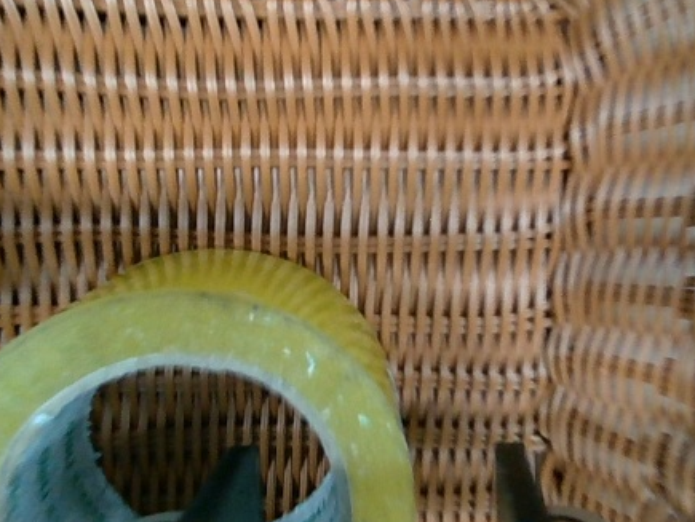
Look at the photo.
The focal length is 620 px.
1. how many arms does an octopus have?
An octopus has eight arms.
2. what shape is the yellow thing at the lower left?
It's a thick ring with a round hole through the middle.
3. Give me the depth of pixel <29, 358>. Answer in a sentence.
The image puts pixel <29, 358> at a depth of 140mm.
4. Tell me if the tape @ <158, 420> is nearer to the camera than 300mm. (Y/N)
Y.
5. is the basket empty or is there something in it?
not empty
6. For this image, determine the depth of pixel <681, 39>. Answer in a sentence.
Looking through the camera, pixel <681, 39> is about 134mm away.
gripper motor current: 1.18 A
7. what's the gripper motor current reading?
The gripper motor current is 1.18 A.
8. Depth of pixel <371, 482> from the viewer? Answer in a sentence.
The scene depth at pixel <371, 482> is 144mm.
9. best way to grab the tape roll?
Put one finger inside the hole and one outside, then pinch the ring wall.
